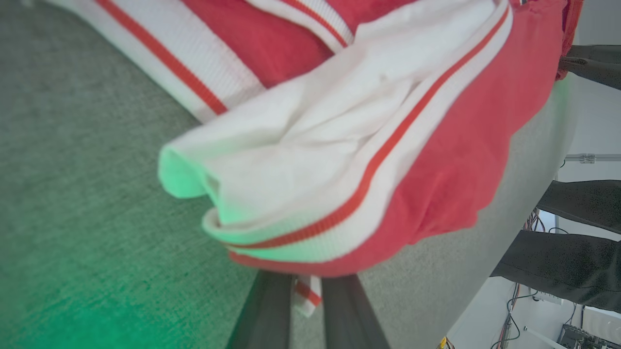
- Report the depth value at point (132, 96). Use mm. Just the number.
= 63
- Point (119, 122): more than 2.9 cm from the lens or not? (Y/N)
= Y
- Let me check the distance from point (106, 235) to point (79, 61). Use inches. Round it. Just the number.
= 2
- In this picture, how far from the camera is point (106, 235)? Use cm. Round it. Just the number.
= 6
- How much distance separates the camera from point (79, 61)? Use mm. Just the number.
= 56
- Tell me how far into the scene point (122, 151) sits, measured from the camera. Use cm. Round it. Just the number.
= 6
